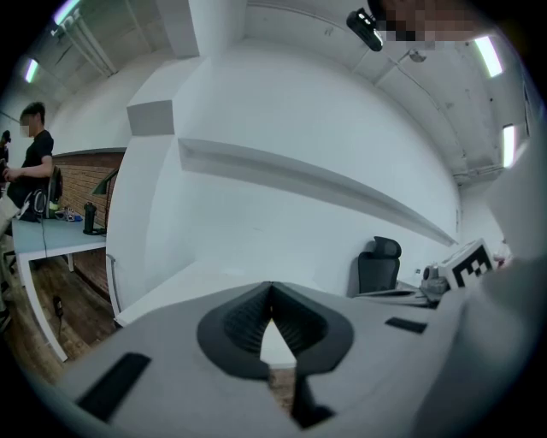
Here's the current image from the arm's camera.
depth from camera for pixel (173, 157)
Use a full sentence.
The camera sees pixel (173, 157) at a depth of 24 inches.

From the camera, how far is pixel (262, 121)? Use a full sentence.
Along the camera's viewing axis, pixel (262, 121) is 26 inches out.

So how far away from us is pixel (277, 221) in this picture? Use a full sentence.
Pixel (277, 221) has a depth from the camera of 32 inches.

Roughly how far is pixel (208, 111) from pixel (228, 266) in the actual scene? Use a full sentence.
Measured in 3D, the distance from pixel (208, 111) to pixel (228, 266) is 39 inches.

